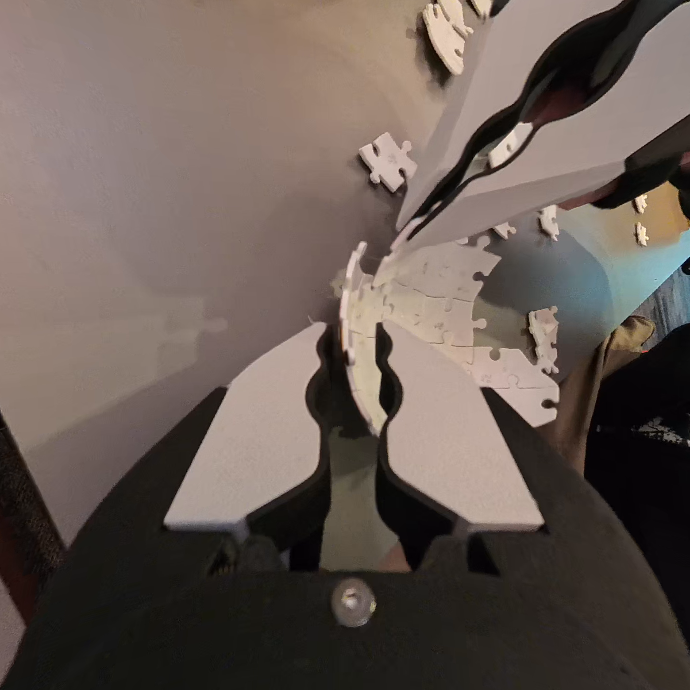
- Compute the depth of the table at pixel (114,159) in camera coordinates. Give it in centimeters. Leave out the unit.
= 11.5
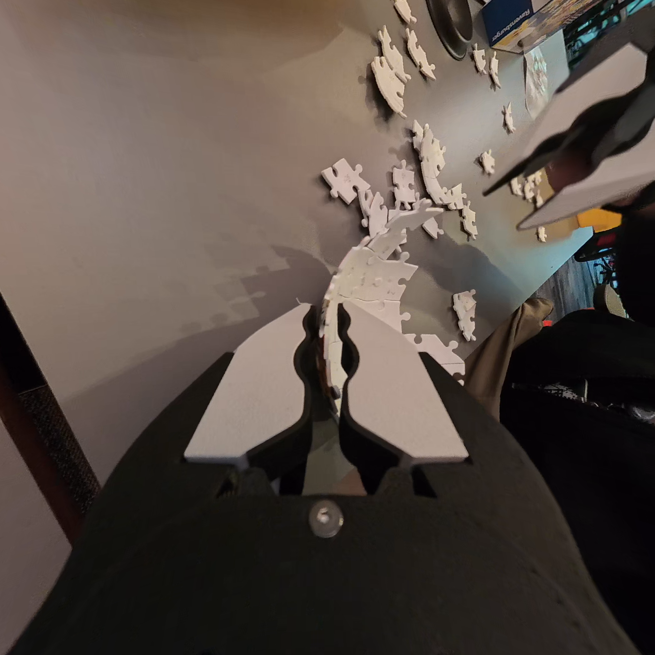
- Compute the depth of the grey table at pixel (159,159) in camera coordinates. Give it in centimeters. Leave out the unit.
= 11.9
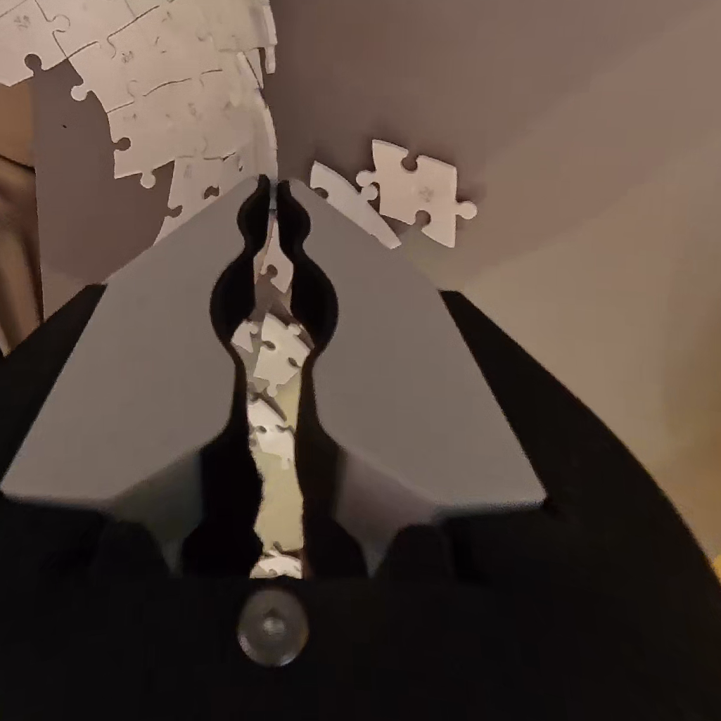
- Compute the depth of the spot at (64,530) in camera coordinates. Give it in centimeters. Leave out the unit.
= 6.2
